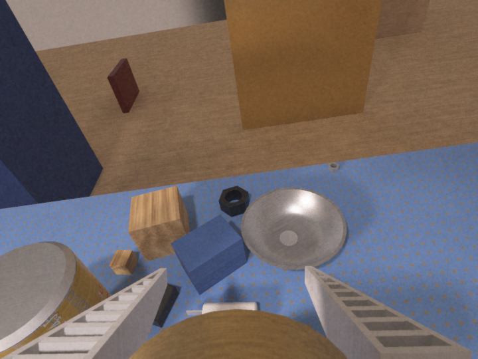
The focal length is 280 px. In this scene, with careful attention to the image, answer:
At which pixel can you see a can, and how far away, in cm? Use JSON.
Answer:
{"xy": [42, 292], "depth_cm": 16.6}

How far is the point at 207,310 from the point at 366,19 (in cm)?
161.8

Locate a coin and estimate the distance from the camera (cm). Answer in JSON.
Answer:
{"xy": [288, 238], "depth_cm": 29.6}

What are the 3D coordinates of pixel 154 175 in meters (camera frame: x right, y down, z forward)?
(-0.470, -0.024, 1.561)

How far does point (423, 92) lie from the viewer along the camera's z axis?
183.9cm

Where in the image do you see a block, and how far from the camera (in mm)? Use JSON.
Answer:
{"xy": [209, 253], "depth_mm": 253}

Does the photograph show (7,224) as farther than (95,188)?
No

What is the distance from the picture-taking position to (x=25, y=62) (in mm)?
1168

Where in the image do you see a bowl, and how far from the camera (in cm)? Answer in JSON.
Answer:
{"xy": [297, 217], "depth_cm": 31.7}

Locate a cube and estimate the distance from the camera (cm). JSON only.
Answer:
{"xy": [123, 262], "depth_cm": 28.6}

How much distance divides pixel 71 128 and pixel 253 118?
98.6 centimetres

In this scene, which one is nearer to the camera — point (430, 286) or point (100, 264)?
point (430, 286)

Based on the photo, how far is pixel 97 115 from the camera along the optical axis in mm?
2243

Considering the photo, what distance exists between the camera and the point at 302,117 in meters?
1.746

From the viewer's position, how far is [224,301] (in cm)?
26.1

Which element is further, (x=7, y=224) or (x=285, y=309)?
(x=7, y=224)

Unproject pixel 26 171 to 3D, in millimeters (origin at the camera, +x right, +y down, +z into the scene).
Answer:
(-821, -32, 1097)

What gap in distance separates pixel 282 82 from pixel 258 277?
1484 mm

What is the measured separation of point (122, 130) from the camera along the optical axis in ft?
6.549

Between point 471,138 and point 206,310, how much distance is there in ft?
5.659

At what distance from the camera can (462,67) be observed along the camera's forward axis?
2.020 meters

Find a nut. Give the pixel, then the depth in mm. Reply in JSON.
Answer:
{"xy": [232, 196], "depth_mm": 352}

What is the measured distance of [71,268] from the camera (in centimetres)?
17.9
